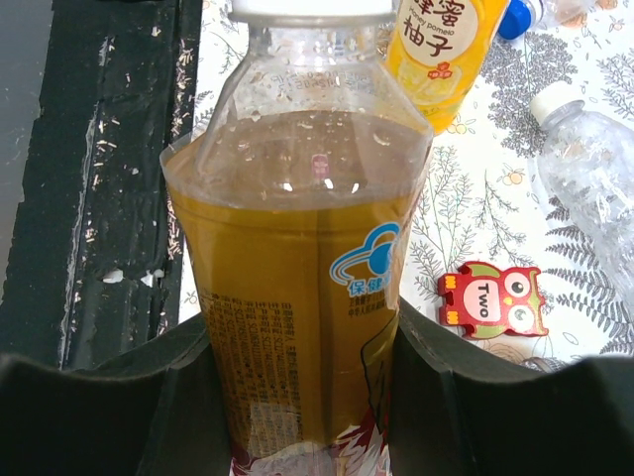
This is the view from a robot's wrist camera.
Question: In this picture, how far from the camera is point (363,398)?
1) 0.094 metres 2) 0.203 metres
Answer: 1) 0.094 metres

Question: Give me the range from the camera to point (137,103).
1) 0.352 metres 2) 0.160 metres 3) 0.775 metres 4) 0.073 metres
Answer: 1) 0.352 metres

Question: Report the depth value at point (511,144).
1) 0.324 metres 2) 1.492 metres 3) 0.696 metres 4) 3.199 metres
Answer: 1) 0.324 metres

Question: What's the camera depth reading for point (333,137)?
1) 0.071 metres 2) 0.111 metres
Answer: 1) 0.071 metres

